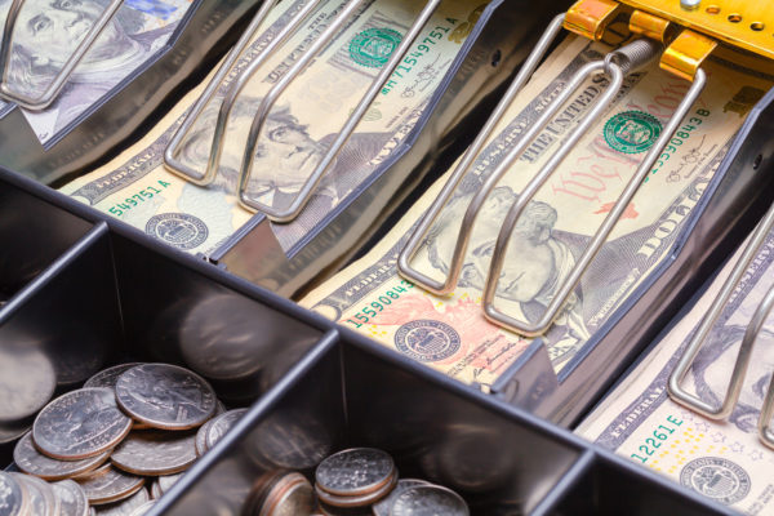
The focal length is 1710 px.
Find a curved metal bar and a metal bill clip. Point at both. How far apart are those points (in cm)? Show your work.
Curved metal bar: at (465, 169), depth ≈ 41.5 cm
Metal bill clip: at (498, 257), depth ≈ 39.6 cm
Difference across the image ≈ 2.2 cm
Depth difference = 41.5 - 39.6 = 1.9 cm
Total distance = √(difference across the image² + depth difference²) = √(2.2² + 1.9²) = 2.9 cm
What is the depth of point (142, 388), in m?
0.389
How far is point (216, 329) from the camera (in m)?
0.387
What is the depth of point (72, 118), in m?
0.452
